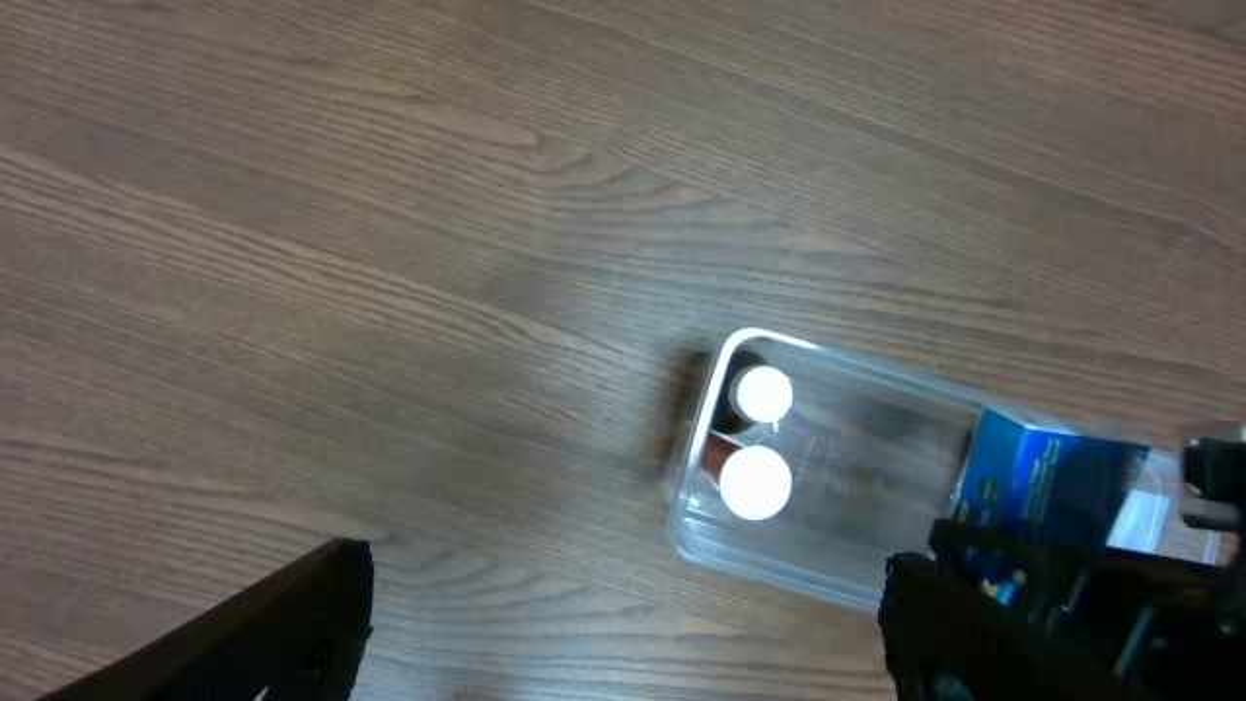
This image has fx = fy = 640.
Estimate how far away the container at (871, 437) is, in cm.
45.7
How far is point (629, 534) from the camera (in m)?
0.429
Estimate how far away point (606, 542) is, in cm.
42.7
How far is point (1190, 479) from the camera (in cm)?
24.0
